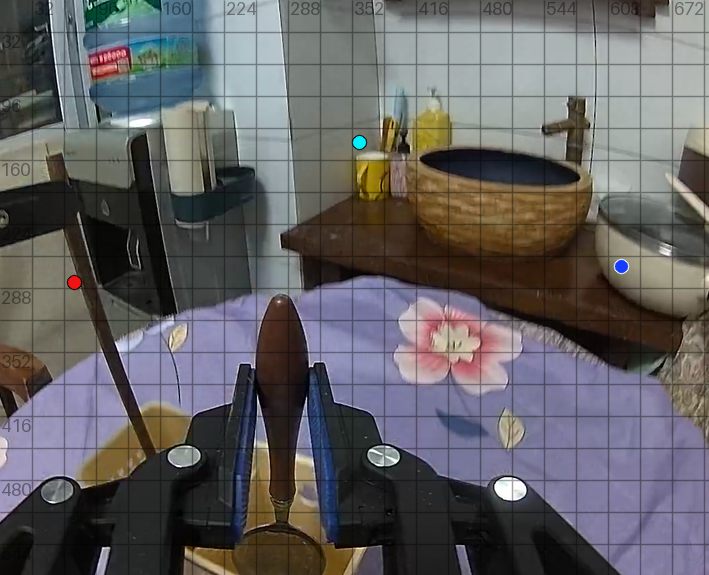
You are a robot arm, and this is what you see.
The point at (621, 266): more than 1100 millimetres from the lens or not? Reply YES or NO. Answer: NO
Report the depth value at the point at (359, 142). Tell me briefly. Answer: It's 1047 millimetres away.
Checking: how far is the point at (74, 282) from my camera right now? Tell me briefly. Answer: The camera is 917 millimetres from the point at (74, 282).
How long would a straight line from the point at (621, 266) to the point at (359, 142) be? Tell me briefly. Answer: Roughly 722 millimetres.
